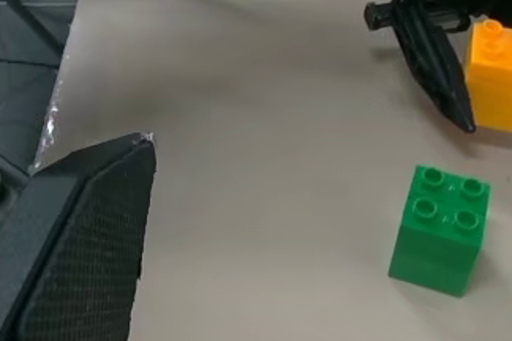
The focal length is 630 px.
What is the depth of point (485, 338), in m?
0.236
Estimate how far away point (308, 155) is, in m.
0.300
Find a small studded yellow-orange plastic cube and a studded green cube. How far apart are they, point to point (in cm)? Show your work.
Small studded yellow-orange plastic cube: pixel (504, 56), depth: about 28.9 cm
Studded green cube: pixel (441, 234), depth: about 22.7 cm
Difference across the image: about 8.0 cm
Depth difference = 28.9 - 22.7 = 6.2 cm
Total distance = sqrt(difference across the image^2 + depth difference^2) = sqrt(8.0^2 + 6.2^2) = 10.1 cm
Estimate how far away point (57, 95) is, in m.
0.325
